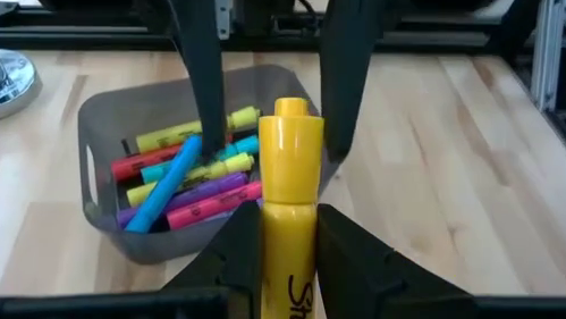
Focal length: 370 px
**Question:** which of the surface at column 341, row 25 and the surface at column 523, row 120 does the camera see from farther away
**Answer:** surface at column 523, row 120

**Question:** Distance, the surface at column 425, row 219 to the surface at column 382, row 136, in cm? Number only.
**Answer:** 10.7

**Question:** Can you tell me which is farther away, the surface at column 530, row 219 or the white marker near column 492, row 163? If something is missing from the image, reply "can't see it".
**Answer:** can't see it

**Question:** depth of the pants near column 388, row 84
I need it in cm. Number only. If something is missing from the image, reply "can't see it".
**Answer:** can't see it

**Question:** Give the pixel coordinates of a yellow marker. If something is missing from the image, reply "can't see it".
**Answer:** column 289, row 193

